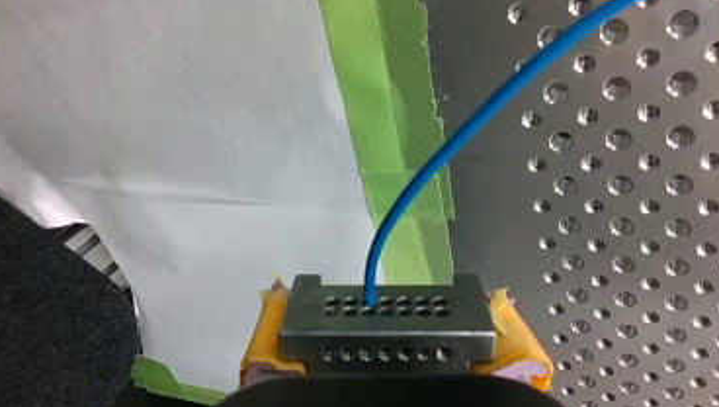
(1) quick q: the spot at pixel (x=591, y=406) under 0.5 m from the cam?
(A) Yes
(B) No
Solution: A
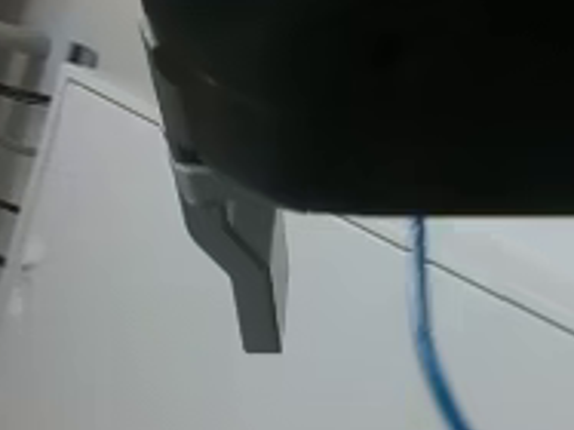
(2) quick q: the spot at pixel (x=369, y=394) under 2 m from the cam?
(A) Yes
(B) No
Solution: A
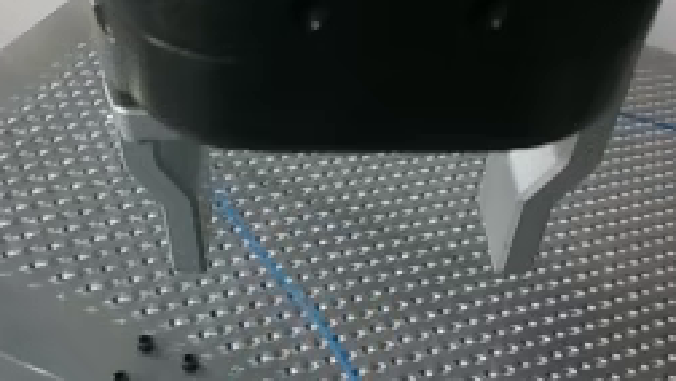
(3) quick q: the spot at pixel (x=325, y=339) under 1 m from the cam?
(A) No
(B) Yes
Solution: B
